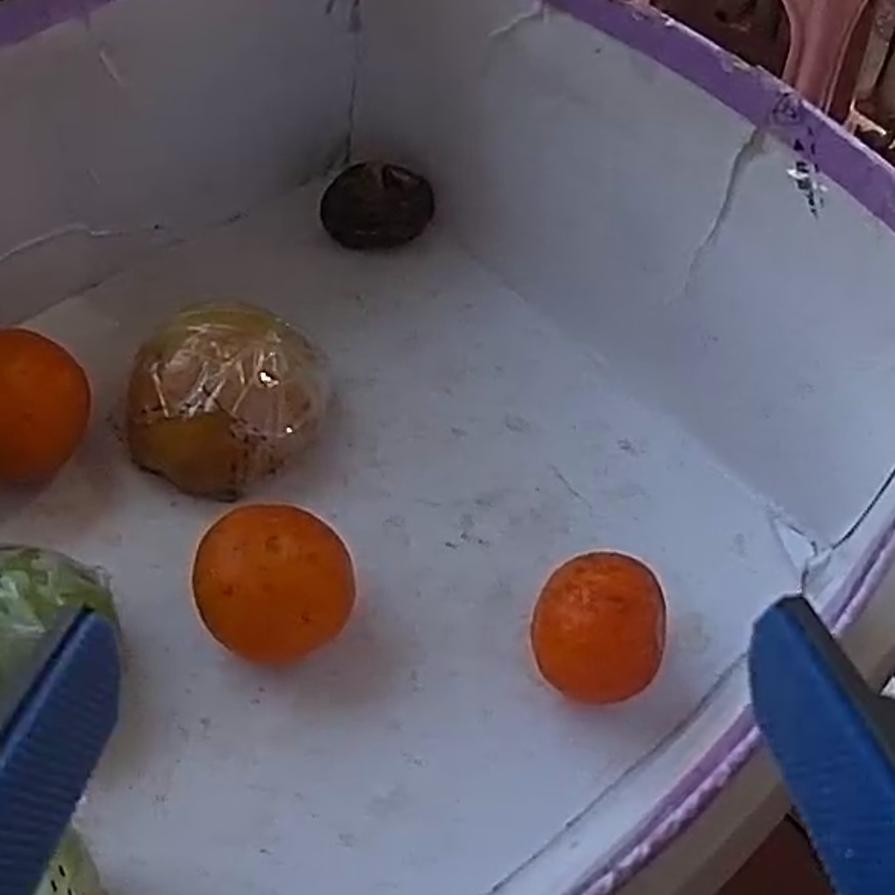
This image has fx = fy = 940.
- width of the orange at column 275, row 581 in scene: 40 millimetres
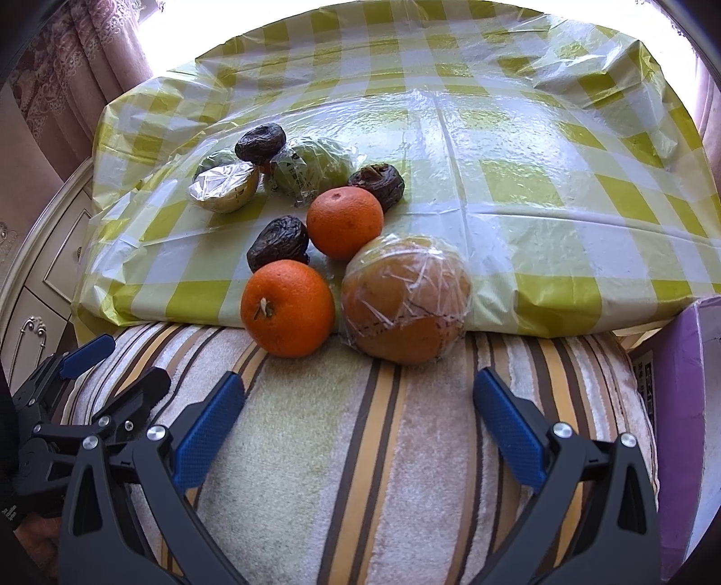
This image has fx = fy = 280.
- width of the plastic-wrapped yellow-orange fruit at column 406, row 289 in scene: 55 millimetres
